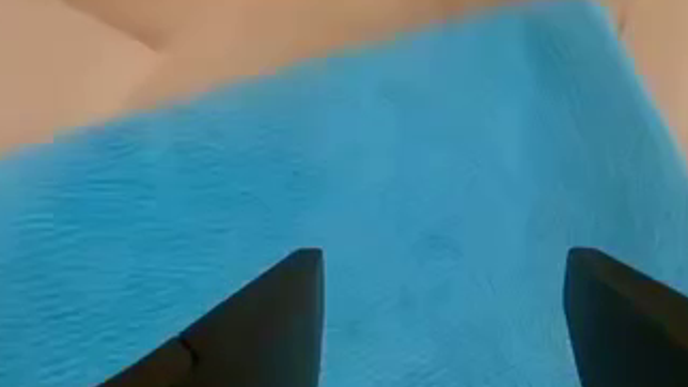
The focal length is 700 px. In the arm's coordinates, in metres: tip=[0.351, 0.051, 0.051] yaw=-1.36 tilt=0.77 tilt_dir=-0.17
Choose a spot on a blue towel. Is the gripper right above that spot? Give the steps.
Blue towel: at (449, 152)
Where the gripper would land: (347, 316)
Gap right in the image ≈ 0.026 m
Gap up in the image ≈ 0.044 m
Image right, in the arm's axes = (cos(yaw), sin(yaw)) = (cos(-1.36), sin(-1.36)) = (0.209, -0.978)
Image up, in the arm's axes = (-sin(yaw), cos(yaw)) = (0.978, 0.209)
Move = gap right × image right + gap up × image up = 0.026 × (0.209, -0.978) + 0.044 × (0.978, 0.209) = (0.048, -0.016) m
Goal = tip + move = (0.351, 0.051) + (0.048, -0.016) = (0.399, 0.035) m
Distance to move = √(0.048² + (-0.016)²) = 0.051 m
Lined up (within 0.02 m)? 0.051 ≥ 0.02, so no
